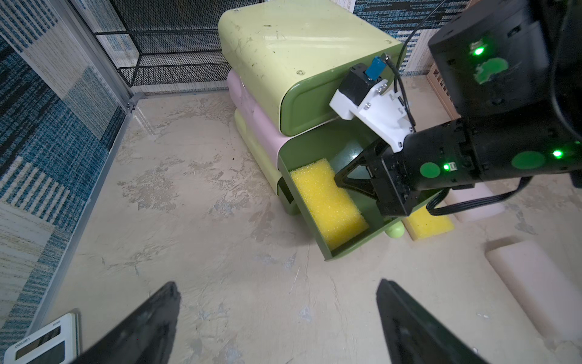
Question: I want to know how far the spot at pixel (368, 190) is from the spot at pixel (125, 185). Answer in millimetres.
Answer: Roughly 458 millimetres

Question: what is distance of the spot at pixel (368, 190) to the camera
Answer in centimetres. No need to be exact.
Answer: Roughly 26 centimetres

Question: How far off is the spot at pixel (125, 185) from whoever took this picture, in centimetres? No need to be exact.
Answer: Roughly 42 centimetres

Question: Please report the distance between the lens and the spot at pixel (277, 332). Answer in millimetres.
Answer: Roughly 283 millimetres

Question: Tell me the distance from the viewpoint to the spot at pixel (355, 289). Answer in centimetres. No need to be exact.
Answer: Roughly 31 centimetres

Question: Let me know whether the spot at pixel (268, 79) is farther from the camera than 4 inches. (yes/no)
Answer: Yes

